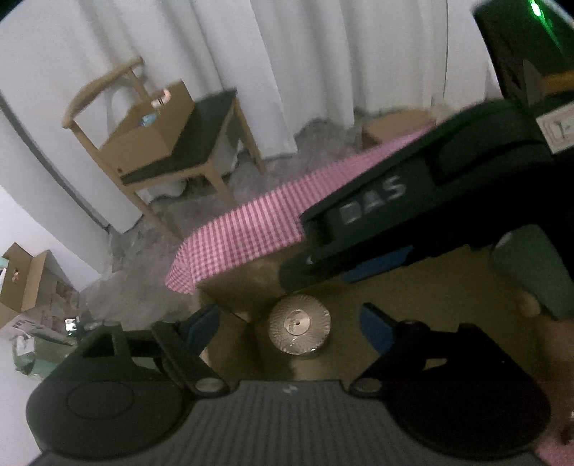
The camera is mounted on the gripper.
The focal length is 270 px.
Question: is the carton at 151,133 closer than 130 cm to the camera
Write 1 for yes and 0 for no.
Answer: 1

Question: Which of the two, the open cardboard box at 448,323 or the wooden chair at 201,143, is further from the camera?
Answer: wooden chair

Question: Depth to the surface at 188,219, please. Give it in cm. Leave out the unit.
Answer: 115.0

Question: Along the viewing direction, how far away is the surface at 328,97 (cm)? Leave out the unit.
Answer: 113.7

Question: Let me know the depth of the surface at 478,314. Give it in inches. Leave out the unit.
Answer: 8.7

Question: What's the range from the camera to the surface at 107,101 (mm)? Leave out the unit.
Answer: 783

